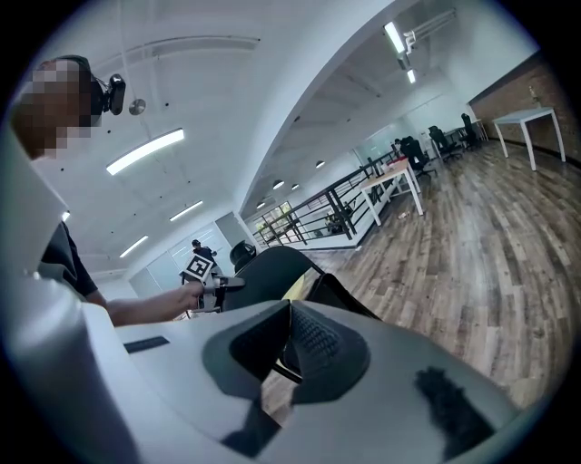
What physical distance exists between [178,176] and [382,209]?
5.29 m

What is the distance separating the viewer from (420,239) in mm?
1214

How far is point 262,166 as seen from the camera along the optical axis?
2.76 m

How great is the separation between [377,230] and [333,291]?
73.58 inches

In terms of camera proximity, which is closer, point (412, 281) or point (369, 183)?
point (412, 281)

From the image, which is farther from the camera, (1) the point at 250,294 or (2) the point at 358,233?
(2) the point at 358,233

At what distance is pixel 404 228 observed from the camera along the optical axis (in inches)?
62.55

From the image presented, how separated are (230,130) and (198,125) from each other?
72.9 centimetres

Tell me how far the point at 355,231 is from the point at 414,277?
129.8 cm

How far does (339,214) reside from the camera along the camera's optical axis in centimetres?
201.3

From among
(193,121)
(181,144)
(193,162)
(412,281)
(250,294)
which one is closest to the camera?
(250,294)

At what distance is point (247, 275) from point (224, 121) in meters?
3.24

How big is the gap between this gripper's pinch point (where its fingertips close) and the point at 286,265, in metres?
0.46

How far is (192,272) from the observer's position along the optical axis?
1.146 feet

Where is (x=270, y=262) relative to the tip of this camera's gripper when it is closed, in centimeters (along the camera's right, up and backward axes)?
(-8.2, -5.4, -43.5)

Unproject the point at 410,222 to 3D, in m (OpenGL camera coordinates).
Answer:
(1.680, 0.189, -1.591)

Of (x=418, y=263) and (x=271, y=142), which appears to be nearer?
(x=418, y=263)

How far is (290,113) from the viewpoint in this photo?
148.3 centimetres

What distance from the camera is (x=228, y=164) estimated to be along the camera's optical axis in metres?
3.68

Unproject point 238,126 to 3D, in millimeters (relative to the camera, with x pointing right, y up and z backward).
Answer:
(-1124, 2283, -2307)

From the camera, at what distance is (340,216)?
6.622 feet

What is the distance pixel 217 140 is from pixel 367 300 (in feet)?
13.19

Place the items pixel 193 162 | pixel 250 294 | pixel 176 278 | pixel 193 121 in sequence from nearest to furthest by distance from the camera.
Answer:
pixel 250 294 → pixel 193 121 → pixel 193 162 → pixel 176 278

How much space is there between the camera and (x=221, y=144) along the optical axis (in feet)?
9.30

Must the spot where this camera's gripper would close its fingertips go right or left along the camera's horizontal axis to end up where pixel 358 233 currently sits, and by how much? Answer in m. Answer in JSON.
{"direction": "right", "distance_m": 1.098}

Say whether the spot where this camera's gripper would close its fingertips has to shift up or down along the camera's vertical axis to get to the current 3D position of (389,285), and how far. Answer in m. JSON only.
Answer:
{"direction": "down", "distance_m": 0.396}

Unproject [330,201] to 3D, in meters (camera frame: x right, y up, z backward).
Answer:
(0.577, 0.511, -1.979)
